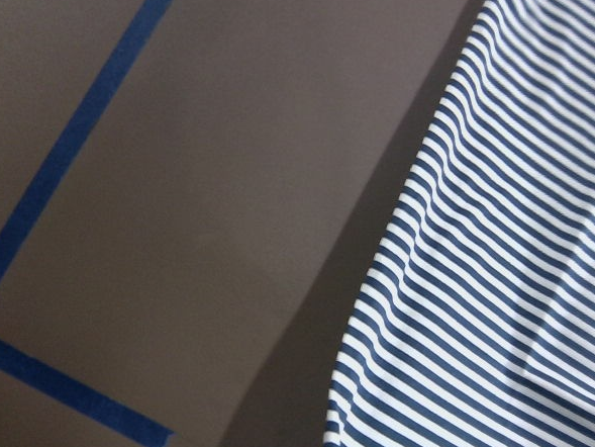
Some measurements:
- Is the spot at pixel (259, 138) more than 9 centimeters from where the picture was taken?
[A] No
[B] Yes
- B
- How far away does the spot at pixel (299, 308) sit from the point where this was shot?
[A] 11.2 centimeters
[B] 19.0 centimeters
[C] 6.6 centimeters
[D] 3.9 centimeters
- B
- Depth estimate for the spot at pixel (158, 139), please.
[A] 19.4 centimeters
[B] 9.5 centimeters
- A
- Please compute the straight-line distance between the spot at pixel (136, 87) and the spot at pixel (17, 50).
[A] 15.6 centimeters
[B] 5.2 centimeters
[C] 27.0 centimeters
[D] 9.0 centimeters
- B
